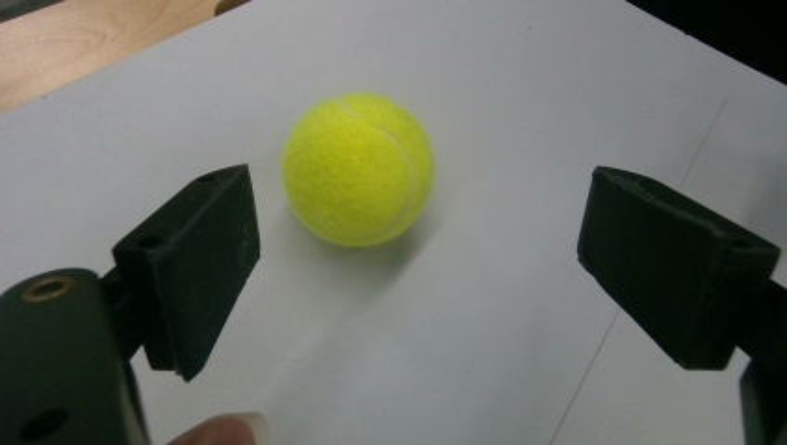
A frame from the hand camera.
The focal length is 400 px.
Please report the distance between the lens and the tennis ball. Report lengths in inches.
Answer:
5.8 inches.
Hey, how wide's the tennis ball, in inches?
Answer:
2.4 inches.
